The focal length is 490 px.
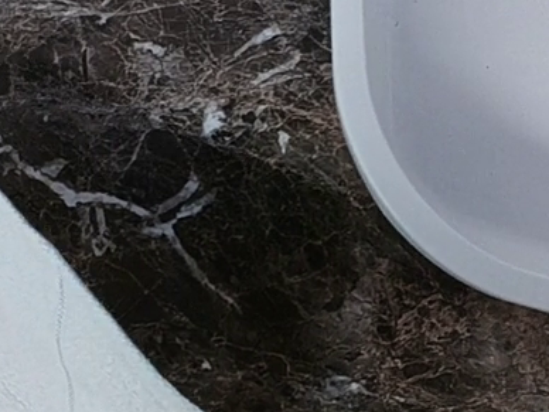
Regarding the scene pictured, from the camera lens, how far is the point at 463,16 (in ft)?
0.644

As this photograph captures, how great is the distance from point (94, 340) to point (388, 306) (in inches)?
4.85

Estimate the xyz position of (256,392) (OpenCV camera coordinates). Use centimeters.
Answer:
(-0.7, 7.5, 18.5)

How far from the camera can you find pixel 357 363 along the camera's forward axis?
18.4 cm

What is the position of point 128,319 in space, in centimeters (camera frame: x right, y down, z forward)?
(-6.1, 4.6, 19.2)

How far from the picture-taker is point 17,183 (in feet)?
0.665

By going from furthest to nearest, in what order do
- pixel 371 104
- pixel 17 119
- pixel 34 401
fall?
pixel 17 119
pixel 34 401
pixel 371 104

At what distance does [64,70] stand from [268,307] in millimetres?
143

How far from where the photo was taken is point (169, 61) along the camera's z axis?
20.4 cm

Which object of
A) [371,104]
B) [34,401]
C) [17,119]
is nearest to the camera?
[371,104]

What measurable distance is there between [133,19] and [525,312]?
0.216 m

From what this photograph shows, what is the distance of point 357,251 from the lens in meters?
0.189

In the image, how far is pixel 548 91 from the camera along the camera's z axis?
19.0cm

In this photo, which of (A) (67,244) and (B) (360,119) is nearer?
(B) (360,119)

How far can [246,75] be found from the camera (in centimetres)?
20.1

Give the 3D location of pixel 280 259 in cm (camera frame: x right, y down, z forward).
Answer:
(0.3, 2.1, 19.1)

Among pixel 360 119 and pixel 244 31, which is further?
pixel 244 31

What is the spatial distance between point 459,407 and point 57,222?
7.45 inches

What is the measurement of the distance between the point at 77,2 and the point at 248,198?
0.132 m

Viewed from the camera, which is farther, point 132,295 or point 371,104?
point 132,295

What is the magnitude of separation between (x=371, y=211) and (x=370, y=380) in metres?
0.068

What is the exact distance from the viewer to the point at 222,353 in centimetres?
18.8

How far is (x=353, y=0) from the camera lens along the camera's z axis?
0.119 metres
